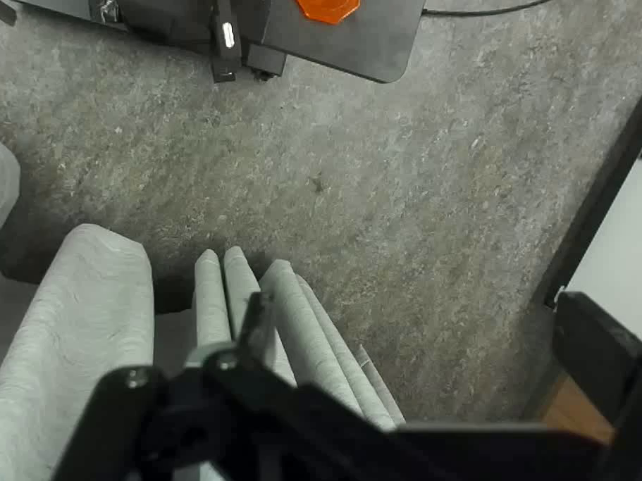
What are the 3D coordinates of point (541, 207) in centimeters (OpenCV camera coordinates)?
(69.9, -10.5, 165.3)

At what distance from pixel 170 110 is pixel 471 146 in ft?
2.831

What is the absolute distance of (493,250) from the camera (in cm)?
164.3

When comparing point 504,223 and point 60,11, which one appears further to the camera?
point 504,223

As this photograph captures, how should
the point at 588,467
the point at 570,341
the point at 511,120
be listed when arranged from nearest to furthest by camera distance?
the point at 588,467
the point at 570,341
the point at 511,120

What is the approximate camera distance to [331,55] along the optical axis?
0.519 m

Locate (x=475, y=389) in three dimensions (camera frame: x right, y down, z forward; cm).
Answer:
(52.2, 50.4, 175.8)

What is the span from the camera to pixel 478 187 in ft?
5.179

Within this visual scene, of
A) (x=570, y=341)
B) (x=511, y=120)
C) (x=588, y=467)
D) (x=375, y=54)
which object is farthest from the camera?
(x=511, y=120)

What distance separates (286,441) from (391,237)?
147.0 cm

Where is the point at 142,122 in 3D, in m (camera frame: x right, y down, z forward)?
(-0.452, -0.298, 1.303)

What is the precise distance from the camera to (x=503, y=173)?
159.0 centimetres

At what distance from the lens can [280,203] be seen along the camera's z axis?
1431mm

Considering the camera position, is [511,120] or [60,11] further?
[511,120]

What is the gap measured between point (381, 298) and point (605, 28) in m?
1.049

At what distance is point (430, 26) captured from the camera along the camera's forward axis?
4.691 feet

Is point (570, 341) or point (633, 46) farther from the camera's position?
point (633, 46)

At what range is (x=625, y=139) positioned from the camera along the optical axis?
1.673m

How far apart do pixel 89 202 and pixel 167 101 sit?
1.069 feet

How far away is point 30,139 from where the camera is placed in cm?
125.2

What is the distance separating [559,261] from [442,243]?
1.428 feet

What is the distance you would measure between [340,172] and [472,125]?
42.4 centimetres

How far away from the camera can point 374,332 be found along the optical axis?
160.1 cm
